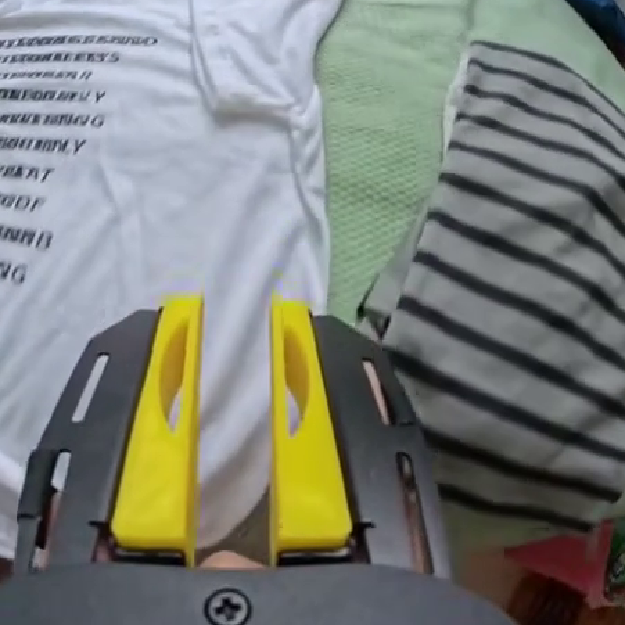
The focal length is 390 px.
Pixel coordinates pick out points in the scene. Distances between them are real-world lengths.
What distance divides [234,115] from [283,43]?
0.10 metres

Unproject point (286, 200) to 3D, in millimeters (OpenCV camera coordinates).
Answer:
(-16, -73, 245)

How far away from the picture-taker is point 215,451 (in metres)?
0.20

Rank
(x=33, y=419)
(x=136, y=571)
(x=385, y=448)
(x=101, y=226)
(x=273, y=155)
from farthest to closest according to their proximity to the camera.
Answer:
(x=273, y=155) > (x=101, y=226) > (x=33, y=419) > (x=385, y=448) > (x=136, y=571)

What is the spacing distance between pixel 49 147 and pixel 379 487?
0.942 ft

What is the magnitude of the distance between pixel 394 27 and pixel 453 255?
0.28 meters

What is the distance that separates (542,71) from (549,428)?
28.8 cm

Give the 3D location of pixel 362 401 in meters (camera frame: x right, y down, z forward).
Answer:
(0.012, 0.020, 0.086)

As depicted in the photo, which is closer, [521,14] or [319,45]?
[319,45]

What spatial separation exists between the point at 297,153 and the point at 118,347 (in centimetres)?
21.0

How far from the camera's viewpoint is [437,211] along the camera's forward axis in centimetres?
24.9

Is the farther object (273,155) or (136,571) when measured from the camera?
(273,155)

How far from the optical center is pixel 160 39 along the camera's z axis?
263 mm

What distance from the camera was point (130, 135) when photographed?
0.23m

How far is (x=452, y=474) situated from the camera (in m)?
0.23

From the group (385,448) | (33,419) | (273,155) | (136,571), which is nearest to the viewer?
(136,571)

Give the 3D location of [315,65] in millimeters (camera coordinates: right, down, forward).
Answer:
(9, -206, 289)

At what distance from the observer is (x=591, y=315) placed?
238mm

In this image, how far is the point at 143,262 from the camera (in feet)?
0.69

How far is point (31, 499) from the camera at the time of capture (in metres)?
0.06

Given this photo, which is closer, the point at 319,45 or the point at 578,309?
the point at 578,309

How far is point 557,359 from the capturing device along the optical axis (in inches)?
9.09

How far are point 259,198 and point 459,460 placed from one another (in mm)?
207
